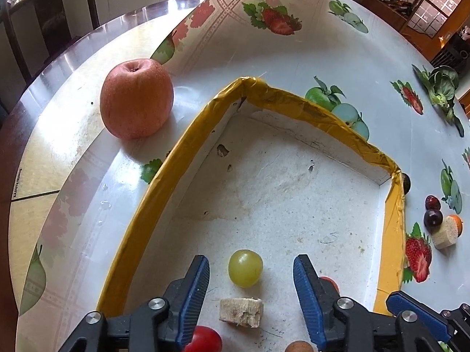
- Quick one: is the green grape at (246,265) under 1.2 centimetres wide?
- No
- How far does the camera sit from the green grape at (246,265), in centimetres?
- Close to 15.0 centimetres.
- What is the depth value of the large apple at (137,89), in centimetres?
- The large apple at (137,89) sits about 14.0 centimetres away.
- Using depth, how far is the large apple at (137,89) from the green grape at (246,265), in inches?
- About 6.1 inches apart.
